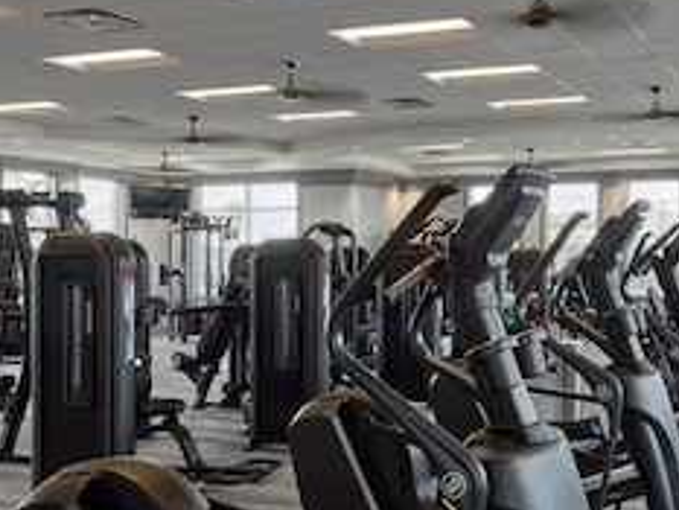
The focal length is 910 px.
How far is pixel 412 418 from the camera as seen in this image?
2.10 m

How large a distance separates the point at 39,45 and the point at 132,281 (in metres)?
3.84

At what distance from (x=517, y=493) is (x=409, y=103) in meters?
8.47

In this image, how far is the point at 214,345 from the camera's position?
24.8 ft

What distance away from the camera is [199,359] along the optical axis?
25.0 ft

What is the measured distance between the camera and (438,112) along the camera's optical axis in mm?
10716

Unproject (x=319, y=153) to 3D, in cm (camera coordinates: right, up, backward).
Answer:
(-23, 150, -1370)

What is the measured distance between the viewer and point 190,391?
9.48 m

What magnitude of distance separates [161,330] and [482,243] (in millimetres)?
15335

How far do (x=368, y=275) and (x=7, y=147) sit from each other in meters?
12.3

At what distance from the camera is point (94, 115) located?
1146 cm

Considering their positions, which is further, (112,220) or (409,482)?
(112,220)

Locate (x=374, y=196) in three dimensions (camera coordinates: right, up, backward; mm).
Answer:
(687, 1031, -16319)

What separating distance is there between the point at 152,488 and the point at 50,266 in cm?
260

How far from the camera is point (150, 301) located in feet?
20.4

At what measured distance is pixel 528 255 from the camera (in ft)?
26.0

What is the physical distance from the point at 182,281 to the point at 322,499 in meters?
11.2

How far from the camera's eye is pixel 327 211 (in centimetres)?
1608

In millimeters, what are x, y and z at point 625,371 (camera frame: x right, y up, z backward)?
(1144, -468, -3513)
